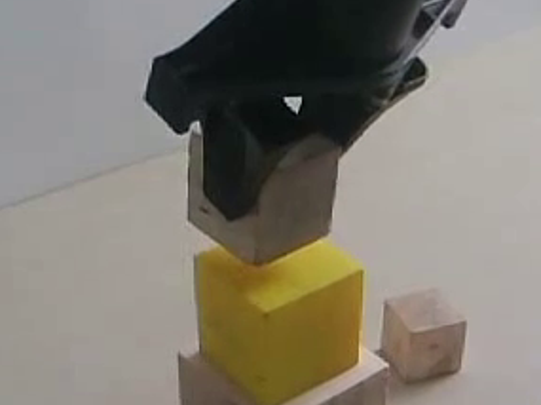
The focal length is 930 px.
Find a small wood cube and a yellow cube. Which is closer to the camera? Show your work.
Small wood cube: at (424, 329), depth ≈ 56.8 cm
Yellow cube: at (279, 324), depth ≈ 42.6 cm
Compare the depths: 42.6 < 56.8
Closer to the camera: yellow cube
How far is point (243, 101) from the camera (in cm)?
38.4
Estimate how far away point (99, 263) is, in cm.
69.9
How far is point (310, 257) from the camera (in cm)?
45.2
